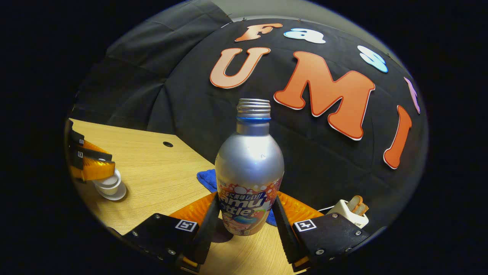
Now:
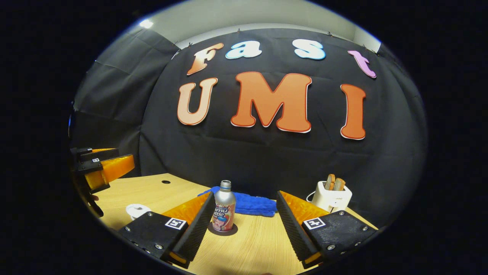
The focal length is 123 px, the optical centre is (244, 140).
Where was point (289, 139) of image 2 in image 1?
[335, 141]
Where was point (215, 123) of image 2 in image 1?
[253, 93]
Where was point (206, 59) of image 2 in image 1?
[260, 32]
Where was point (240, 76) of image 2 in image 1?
[299, 54]
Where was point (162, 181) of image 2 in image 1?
[164, 142]
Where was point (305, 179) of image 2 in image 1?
[328, 191]
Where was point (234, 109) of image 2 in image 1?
[282, 84]
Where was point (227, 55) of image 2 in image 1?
[285, 34]
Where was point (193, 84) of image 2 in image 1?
[240, 50]
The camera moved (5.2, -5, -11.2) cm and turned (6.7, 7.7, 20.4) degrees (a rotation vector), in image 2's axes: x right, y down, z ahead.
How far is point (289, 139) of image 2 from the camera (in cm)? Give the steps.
Same point in image 1: (335, 141)
Lens distortion: too large to triangulate
Depth by eye ≈ 46.8 cm
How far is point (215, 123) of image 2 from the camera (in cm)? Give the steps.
Same point in image 1: (253, 93)
Lens distortion: too large to triangulate
Depth by eye ≈ 56.9 cm
